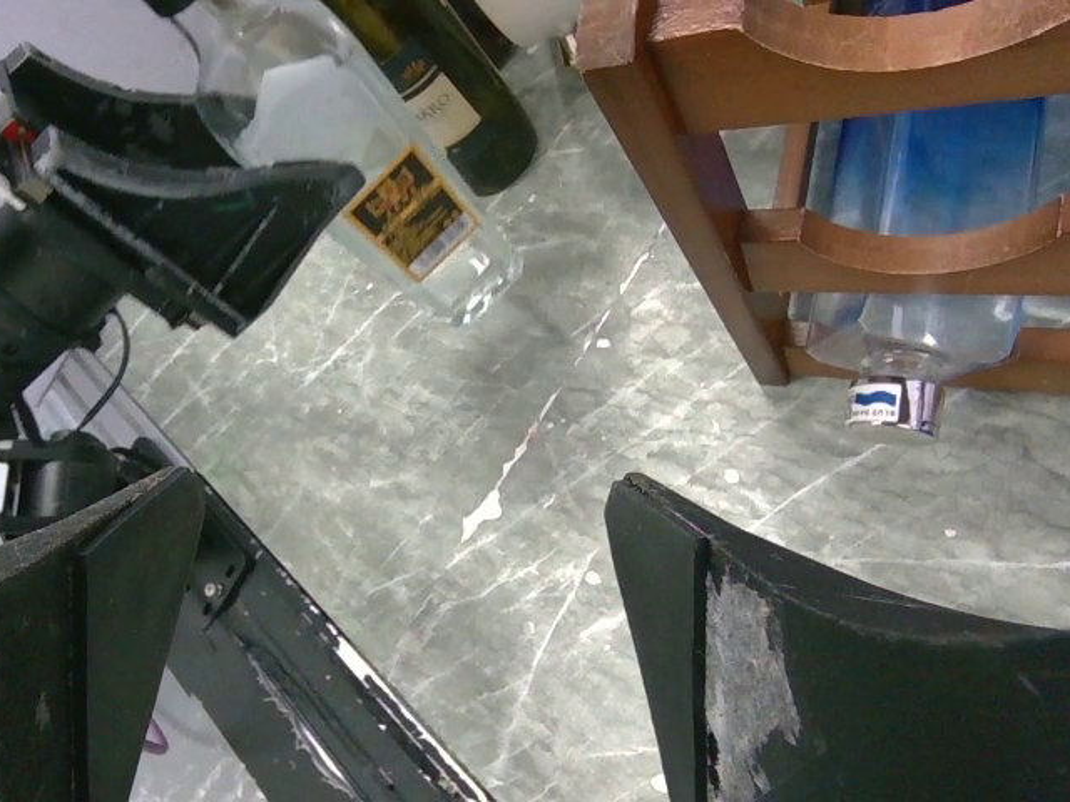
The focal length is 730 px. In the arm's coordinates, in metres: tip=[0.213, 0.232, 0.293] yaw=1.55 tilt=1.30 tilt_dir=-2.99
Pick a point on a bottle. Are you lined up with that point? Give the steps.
Bottle: pixel (937, 167)
Going straight down, the gripper lands at: (712, 608)
Error right in the image ≈ 0.131 m
Error up in the image ≈ 0.159 m
Image right, in the arm's axes = (cos(yaw), sin(yaw)) = (cos(1.55), sin(1.55)) = (0.021, 1.000)
Image up, in the arm's axes = (-sin(yaw), cos(yaw)) = (-1.000, 0.021)
Move = error right × image right + error up × image up = 0.131 × (0.021, 1.000) + 0.159 × (-1.000, 0.021) = (-0.156, 0.134) m
Target = tip + move = (0.213, 0.232) + (-0.156, 0.134) = (0.057, 0.366) m
Distance to move = √((-0.156)² + 0.134²) = 0.206 m
Lined up (within 0.02 m)? 0.206 ≥ 0.02, so no
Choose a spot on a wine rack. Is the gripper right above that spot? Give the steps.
Wine rack: pixel (701, 67)
Going straight down, the gripper lands at: (712, 608)
Error right in the image ≈ 0.067 m
Error up in the image ≈ 0.105 m
Image right, in the arm's axes = (cos(yaw), sin(yaw)) = (cos(1.55), sin(1.55)) = (0.021, 1.000)
Image up, in the arm's axes = (-sin(yaw), cos(yaw)) = (-1.000, 0.021)
Move = error right × image right + error up × image up = 0.067 × (0.021, 1.000) + 0.105 × (-1.000, 0.021) = (-0.104, 0.069) m
Target = tip + move = (0.213, 0.232) + (-0.104, 0.069) = (0.109, 0.301) m
Distance to move = √((-0.104)² + 0.069²) = 0.125 m
Lined up (within 0.02 m)? 0.125 ≥ 0.02, so no
